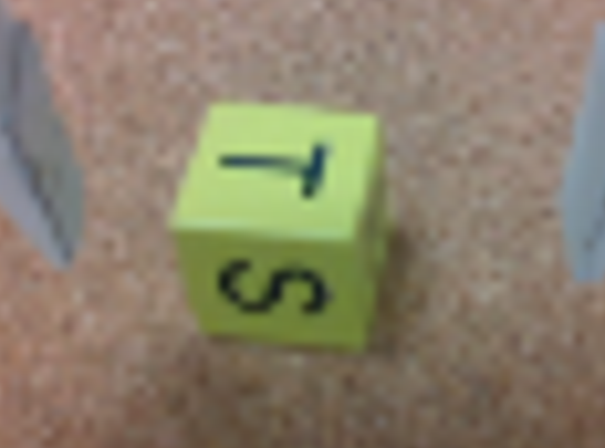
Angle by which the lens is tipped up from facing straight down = 43°
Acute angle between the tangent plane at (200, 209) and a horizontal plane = 1°
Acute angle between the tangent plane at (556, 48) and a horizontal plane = 0°
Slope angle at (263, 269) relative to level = 89°
